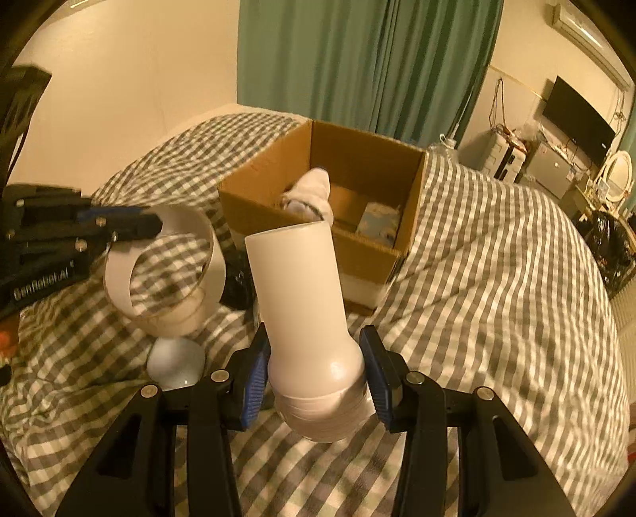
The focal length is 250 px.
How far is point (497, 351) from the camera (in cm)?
17.1
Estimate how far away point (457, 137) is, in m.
1.674
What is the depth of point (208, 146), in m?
0.412
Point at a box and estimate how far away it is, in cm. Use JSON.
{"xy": [367, 168], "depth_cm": 35.0}
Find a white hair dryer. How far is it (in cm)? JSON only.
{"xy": [317, 363], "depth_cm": 8.3}
